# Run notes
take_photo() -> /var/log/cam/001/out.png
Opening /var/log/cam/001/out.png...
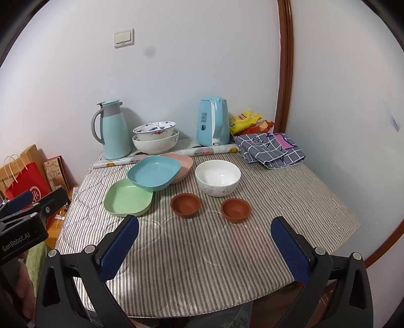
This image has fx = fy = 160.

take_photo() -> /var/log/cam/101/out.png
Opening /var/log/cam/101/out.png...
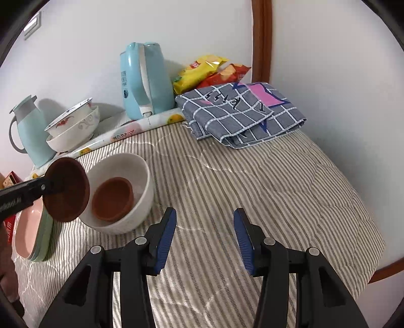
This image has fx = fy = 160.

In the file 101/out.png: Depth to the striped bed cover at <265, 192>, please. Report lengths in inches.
9.0
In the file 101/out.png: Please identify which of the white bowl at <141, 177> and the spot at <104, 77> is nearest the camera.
white bowl at <141, 177>
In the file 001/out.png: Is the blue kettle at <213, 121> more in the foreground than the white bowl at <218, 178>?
No.
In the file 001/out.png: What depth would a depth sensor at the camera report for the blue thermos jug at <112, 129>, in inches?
20.2
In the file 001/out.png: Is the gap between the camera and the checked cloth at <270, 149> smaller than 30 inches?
Yes.
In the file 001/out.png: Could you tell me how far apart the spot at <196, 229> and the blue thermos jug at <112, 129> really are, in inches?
19.1
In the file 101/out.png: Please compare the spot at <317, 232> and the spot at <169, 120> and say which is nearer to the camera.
spot at <317, 232>
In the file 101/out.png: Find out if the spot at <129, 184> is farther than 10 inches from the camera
No.
